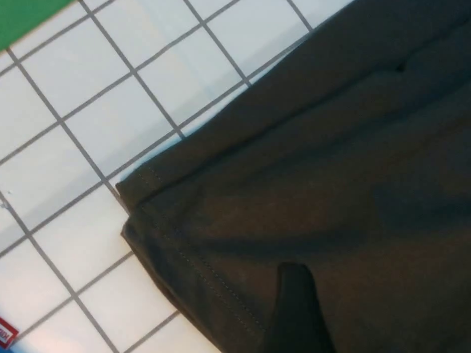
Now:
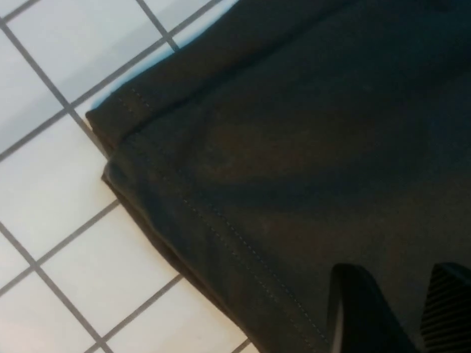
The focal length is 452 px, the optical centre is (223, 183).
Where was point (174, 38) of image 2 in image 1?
[182, 130]
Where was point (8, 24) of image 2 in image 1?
[65, 121]
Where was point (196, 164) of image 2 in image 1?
[193, 224]
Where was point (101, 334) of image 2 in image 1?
[120, 351]
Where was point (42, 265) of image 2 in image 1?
[79, 296]
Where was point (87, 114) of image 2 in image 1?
[117, 184]
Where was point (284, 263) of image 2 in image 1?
[260, 304]
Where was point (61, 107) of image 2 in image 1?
[99, 179]
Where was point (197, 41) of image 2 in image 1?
[198, 133]
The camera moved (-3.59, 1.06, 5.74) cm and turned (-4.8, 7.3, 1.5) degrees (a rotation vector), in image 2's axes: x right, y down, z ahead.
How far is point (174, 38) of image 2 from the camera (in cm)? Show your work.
Match in image 1: (182, 130)
Lens distortion: small
Without the rotation = (182, 130) rotated by (4.8, -7.3, -1.5) degrees = (120, 92)
Shift in x = 120 - 174 = -54 px
Pixels from centre = 120 - 223 = -103 px
Depth = (focal length * move right - pixels from centre * move ahead) / shift = (452 * (-3.59) - (-103) * 5.74) / (-54) = (-1622.68 - (-591.22)) / (-54) = -1031.46 / (-54) = 19.1 cm
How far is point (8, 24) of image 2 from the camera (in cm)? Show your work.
Match in image 1: (65, 121)
Lens distortion: small
Without the rotation = (65, 121) rotated by (4.8, -7.3, -1.5) degrees = (-8, 82)
Shift in y = 82 - 24 = 58 px
Pixels from centre = 82 - 183 = -101 px
Depth = (focal length * move down - pixels from centre * move ahead) / shift = (452 * 1.06 - (-101) * 5.74) / 58 = (479.12 - (-579.74)) / 58 = 1058.86 / 58 = 18.3 cm
